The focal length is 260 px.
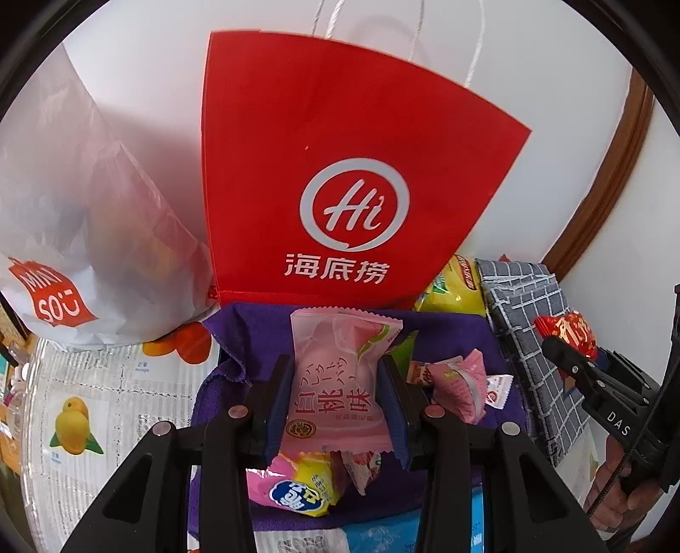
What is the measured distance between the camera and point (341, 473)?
6.19 inches

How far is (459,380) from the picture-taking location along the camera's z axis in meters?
0.20

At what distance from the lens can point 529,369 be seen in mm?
259

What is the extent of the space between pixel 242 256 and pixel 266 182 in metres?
0.07

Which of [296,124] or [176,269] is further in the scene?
[176,269]

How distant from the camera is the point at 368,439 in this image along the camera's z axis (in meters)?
0.09

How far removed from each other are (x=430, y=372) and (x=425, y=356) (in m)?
0.09

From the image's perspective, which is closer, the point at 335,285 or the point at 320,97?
the point at 320,97

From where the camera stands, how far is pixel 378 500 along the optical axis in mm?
168

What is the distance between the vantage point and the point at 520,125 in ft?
0.41

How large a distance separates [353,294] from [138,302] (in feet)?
0.67

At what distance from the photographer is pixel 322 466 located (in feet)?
0.47

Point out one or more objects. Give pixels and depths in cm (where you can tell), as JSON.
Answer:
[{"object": "purple cloth", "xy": [450, 323], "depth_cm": 31.2}, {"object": "little pink packet", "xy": [460, 385], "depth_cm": 19.7}, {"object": "white plastic bag", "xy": [76, 238]}, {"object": "soft pink peach-flavour snack packet", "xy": [340, 383], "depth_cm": 10.1}]

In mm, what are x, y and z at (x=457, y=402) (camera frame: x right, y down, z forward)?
(106, 92, 196)

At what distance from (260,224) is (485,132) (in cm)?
18.1

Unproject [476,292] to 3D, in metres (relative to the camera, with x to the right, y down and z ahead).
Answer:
(0.211, -0.004, 0.350)

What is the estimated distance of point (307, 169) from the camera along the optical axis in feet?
0.51

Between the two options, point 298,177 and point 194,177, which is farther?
point 194,177
